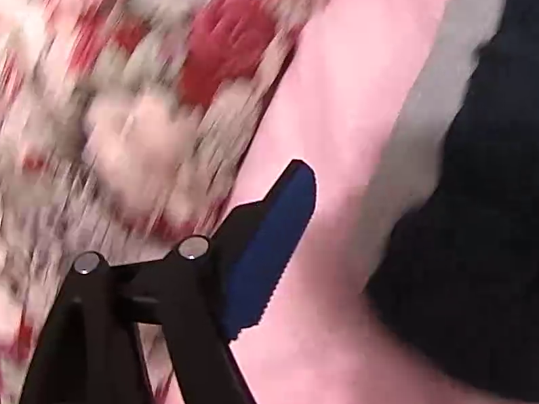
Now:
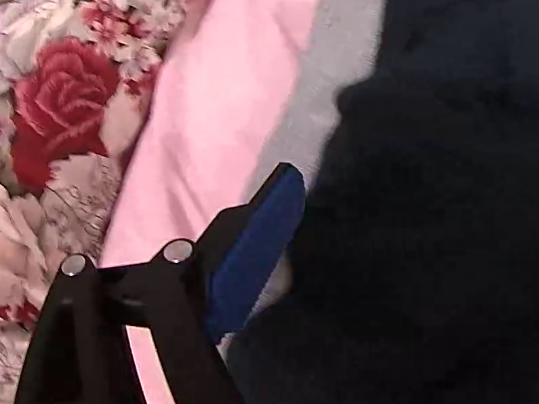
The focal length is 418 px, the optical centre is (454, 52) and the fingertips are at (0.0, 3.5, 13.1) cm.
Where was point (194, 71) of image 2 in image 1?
[331, 31]
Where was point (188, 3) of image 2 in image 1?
out of view
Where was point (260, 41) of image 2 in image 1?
[397, 11]
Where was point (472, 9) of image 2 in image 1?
out of view
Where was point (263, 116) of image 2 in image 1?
[401, 69]
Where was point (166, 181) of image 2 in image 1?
[306, 118]
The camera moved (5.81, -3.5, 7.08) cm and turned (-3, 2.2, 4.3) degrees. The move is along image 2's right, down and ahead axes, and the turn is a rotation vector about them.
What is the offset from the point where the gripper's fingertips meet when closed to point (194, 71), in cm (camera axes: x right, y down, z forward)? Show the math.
Same point in image 1: (331, 31)
Lens distortion: too large to triangulate
Depth by eye ≈ 21.7 cm
Right of the camera ≈ -15.7 cm
Down from the camera ≈ 1.1 cm
From the fingertips = (right, down, depth) - fingertips = (-15.7, 1.1, 21.7) - (0.0, 3.5, 13.1) = (-15.7, -2.4, 8.6) cm
If I closed now, would that point be between the fingertips? no
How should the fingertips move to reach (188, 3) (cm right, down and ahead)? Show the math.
Same point in image 1: out of view, so can't triangulate
Depth by eye ≈ 22.6 cm
Right of the camera ≈ -17.0 cm
Down from the camera ≈ -3.1 cm
From the fingertips = (right, down, depth) - fingertips = (-17.0, -3.1, 22.6) - (0.0, 3.5, 13.1) = (-17.0, -6.6, 9.5) cm
If I closed now, would that point be between the fingertips? no
